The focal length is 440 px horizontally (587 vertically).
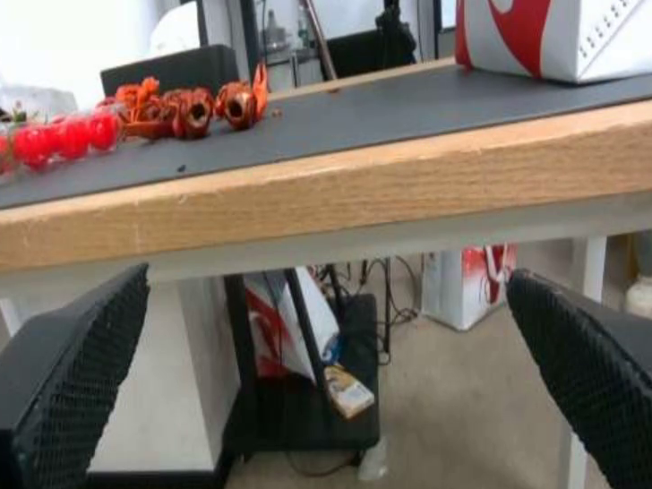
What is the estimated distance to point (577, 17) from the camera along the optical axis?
241 mm

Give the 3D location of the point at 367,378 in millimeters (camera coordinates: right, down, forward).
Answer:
(122, 297, 1287)

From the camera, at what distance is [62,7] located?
83.3 centimetres

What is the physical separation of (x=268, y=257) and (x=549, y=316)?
13.7 centimetres

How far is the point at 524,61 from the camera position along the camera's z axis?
30.2cm

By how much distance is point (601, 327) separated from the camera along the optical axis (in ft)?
0.299

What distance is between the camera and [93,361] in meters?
0.087

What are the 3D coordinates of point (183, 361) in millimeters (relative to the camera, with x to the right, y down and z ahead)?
(-356, 220, 1057)

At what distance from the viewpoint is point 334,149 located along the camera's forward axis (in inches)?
8.71

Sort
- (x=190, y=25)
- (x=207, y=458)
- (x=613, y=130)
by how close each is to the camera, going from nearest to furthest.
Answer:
(x=613, y=130) → (x=190, y=25) → (x=207, y=458)

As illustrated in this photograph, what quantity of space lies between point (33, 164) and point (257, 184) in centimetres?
26.3

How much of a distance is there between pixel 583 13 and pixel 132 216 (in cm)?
24.4

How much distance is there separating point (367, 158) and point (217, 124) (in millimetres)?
271

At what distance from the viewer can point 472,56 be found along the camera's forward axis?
43.5 cm

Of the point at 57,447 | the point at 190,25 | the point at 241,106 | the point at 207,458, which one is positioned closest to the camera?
the point at 57,447

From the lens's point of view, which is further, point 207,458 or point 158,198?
point 207,458

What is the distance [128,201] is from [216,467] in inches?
41.35

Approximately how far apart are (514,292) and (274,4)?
9.221 ft

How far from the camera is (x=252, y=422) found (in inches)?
47.47

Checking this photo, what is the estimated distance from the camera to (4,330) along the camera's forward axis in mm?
1027

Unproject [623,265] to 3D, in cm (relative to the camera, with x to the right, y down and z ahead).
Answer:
(116.0, 6.3, 178.0)

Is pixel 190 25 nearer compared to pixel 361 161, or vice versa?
pixel 361 161

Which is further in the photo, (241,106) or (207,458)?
(207,458)
